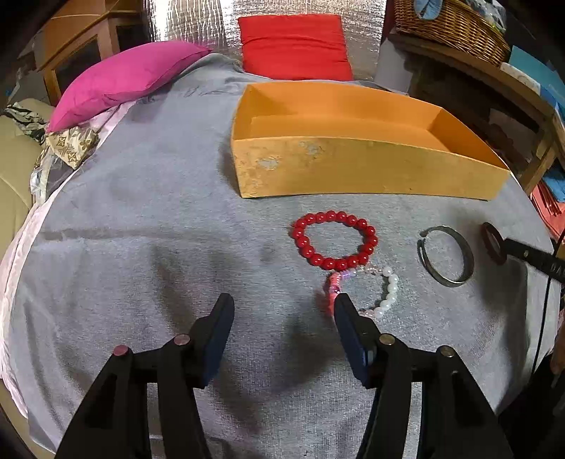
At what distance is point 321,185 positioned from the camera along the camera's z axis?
0.625ft

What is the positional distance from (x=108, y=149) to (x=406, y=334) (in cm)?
53.6

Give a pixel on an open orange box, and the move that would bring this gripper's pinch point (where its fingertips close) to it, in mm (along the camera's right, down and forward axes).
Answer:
(353, 169), offset (63, -99, 46)

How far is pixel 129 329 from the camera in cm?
12.5

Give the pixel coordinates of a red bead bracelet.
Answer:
[334,240]

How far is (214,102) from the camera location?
14.46 inches

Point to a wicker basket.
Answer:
[448,28]

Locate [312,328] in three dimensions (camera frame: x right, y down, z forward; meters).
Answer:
(0.020, 0.056, 0.133)

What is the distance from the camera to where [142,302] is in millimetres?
139

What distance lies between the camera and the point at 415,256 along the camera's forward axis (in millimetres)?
159

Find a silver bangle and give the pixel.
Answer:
(445,254)

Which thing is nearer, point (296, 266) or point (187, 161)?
point (296, 266)

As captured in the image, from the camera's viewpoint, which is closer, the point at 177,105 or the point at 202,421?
the point at 202,421

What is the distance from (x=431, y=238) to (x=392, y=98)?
26.9cm

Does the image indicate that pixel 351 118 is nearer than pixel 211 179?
No

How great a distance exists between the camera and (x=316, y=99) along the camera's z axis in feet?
0.942

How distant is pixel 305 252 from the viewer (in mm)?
162

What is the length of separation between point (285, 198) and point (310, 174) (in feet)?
0.113

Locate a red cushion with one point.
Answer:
(295, 46)

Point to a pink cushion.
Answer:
(123,79)

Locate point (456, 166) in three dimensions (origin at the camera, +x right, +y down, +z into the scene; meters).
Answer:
(0.185, -0.081, 0.165)

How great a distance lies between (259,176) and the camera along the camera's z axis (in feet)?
0.587

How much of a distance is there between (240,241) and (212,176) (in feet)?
0.324
